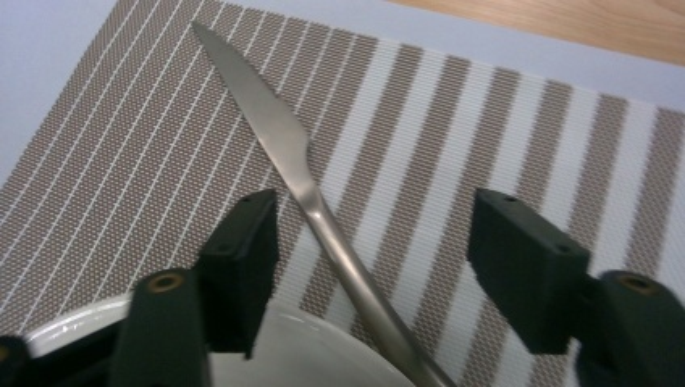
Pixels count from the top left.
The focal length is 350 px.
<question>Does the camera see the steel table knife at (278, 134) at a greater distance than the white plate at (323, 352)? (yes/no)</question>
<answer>Yes</answer>
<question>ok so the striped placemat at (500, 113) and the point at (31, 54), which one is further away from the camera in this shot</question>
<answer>The point at (31, 54)</answer>
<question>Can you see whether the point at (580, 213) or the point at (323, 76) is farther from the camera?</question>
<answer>The point at (323, 76)</answer>
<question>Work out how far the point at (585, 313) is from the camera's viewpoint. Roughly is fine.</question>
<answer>7 centimetres</answer>
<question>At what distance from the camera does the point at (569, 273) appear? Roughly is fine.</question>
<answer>7 centimetres</answer>
